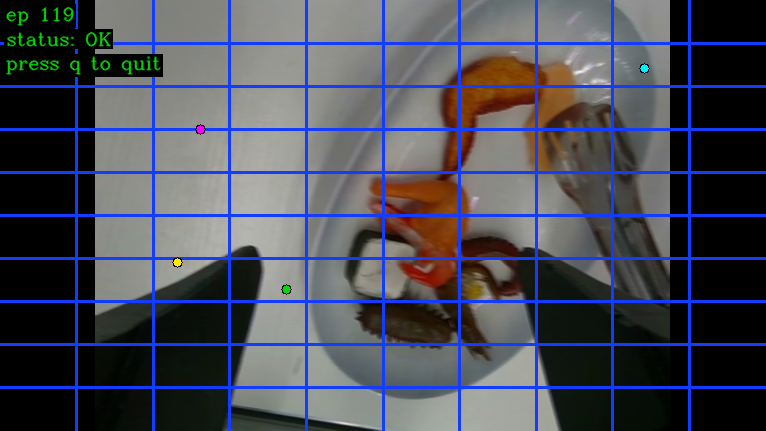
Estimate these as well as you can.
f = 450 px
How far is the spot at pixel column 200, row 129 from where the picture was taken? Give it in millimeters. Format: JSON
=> {"value_mm": 297}
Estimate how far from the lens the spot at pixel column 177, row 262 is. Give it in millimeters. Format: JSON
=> {"value_mm": 316}
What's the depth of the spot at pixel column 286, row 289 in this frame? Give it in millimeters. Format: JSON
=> {"value_mm": 330}
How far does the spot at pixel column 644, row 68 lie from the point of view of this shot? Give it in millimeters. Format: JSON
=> {"value_mm": 298}
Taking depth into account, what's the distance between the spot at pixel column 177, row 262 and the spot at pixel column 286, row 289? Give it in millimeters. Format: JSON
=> {"value_mm": 77}
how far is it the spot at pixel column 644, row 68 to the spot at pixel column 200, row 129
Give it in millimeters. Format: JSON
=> {"value_mm": 306}
